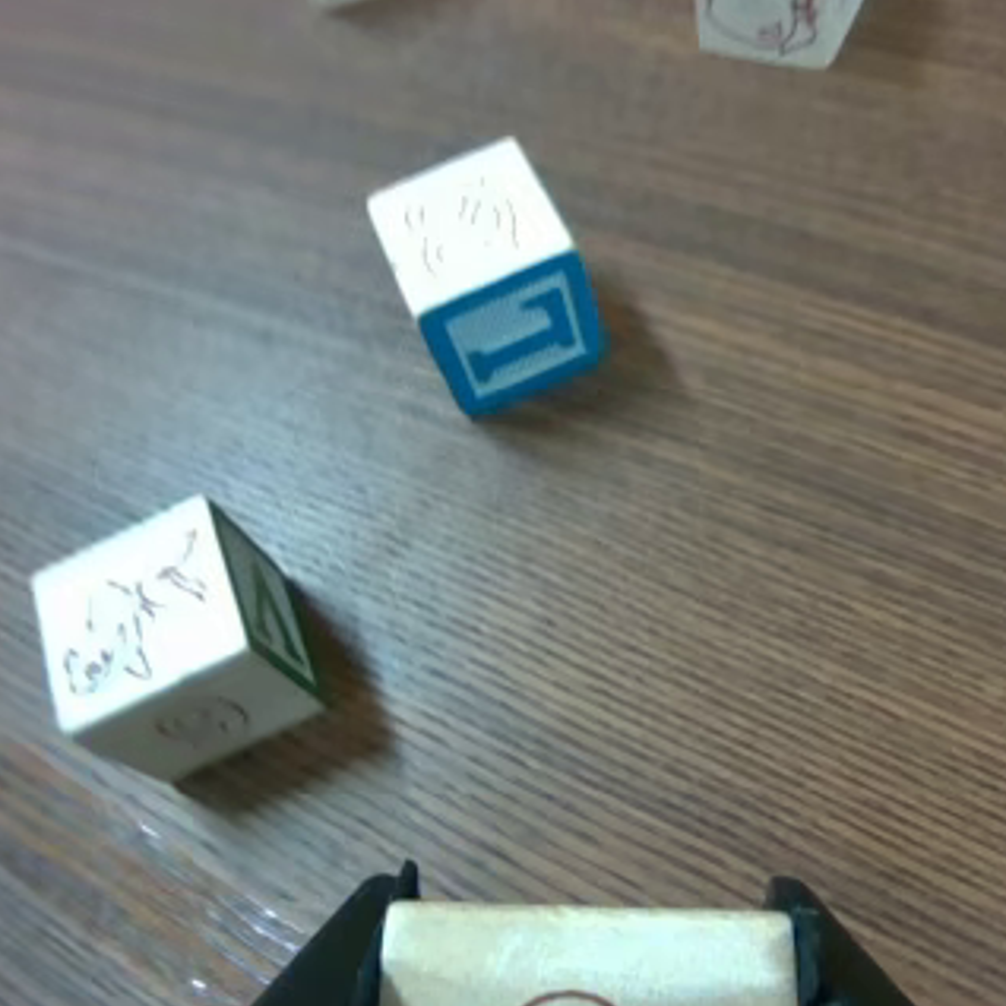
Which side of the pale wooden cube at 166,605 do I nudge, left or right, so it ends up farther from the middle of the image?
right
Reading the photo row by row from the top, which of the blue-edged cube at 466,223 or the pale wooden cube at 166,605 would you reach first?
the blue-edged cube
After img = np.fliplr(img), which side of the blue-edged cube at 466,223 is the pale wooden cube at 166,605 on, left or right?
right
